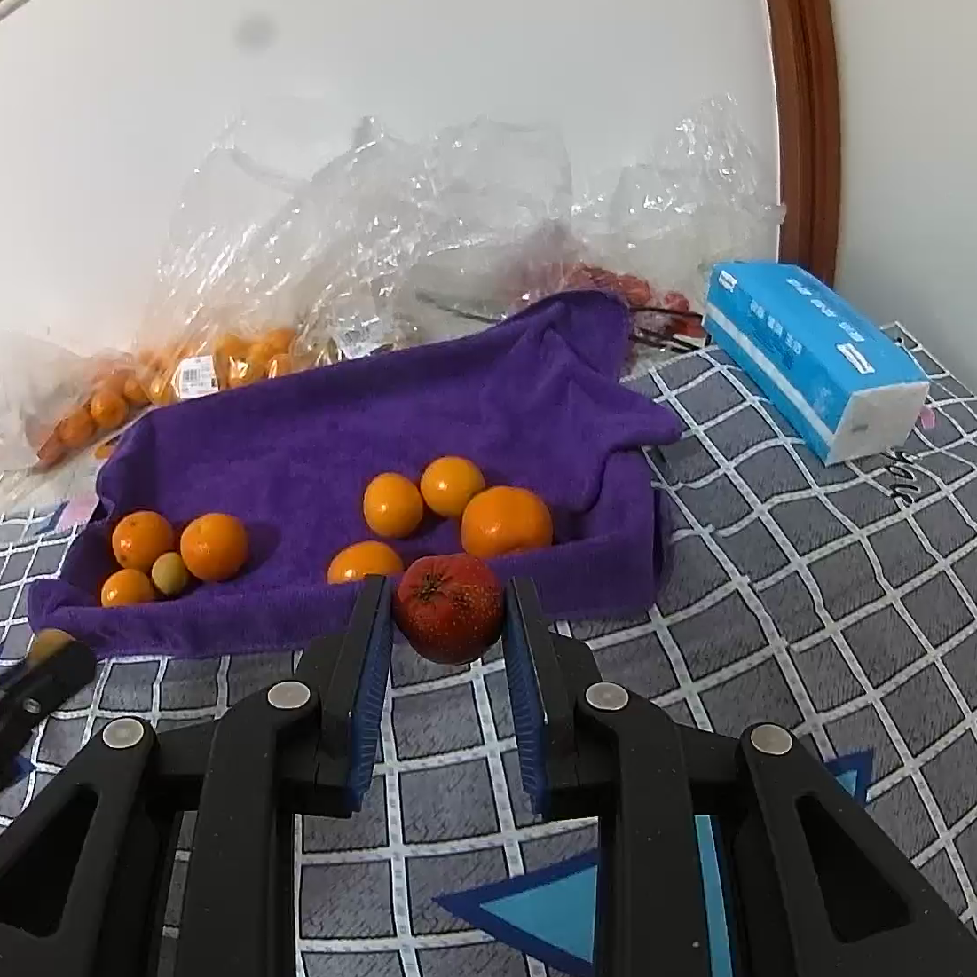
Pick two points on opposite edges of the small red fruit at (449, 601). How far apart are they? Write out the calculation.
Physical span ≈ 2.4 cm
Endpoints: (449, 555), (449, 664)
Span in pixels = 664 - 555 = 109 px
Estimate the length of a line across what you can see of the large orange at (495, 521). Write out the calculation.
Physical span ≈ 4.1 cm
Endpoints: (460, 528), (548, 511)
Span in pixels = √((548 - 460)² + (528 - 511)²) = 90 px
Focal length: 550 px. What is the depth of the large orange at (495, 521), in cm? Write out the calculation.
Depth = focal length · physical span / span in pixels = 550 · 4.1 / 90 = 25.1 cm
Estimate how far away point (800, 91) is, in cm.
38.2
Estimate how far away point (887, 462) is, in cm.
25.1
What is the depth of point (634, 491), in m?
0.24
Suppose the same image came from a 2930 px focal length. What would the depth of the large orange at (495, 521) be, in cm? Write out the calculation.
Depth = focal length · physical span / span in pixels = 2930 · 4.1 / 90 = 133.5 cm
